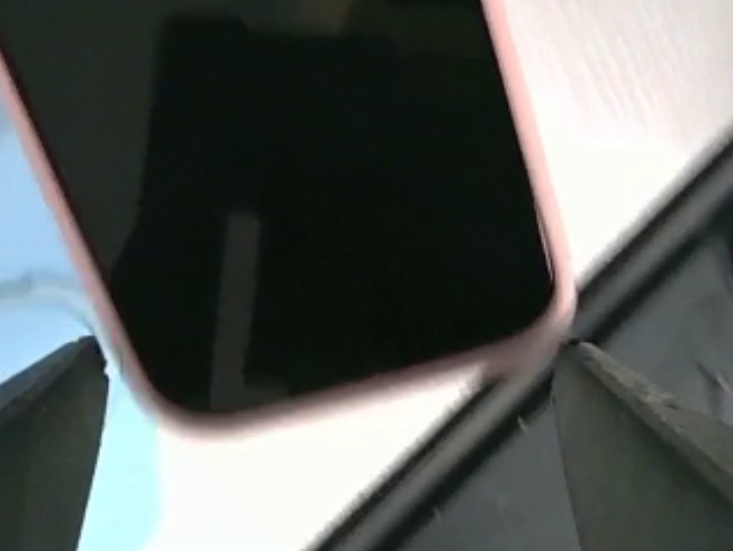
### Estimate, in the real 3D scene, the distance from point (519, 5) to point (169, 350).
18.2 centimetres.

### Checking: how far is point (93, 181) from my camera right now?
12.8 centimetres.

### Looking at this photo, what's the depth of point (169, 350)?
13.6 centimetres.

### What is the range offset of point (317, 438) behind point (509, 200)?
17.3 centimetres.

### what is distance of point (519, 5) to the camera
27.4 centimetres.

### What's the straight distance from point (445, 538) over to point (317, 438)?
9.0 centimetres.

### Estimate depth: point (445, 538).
36.5 centimetres.

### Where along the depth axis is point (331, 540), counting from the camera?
33.3 centimetres.

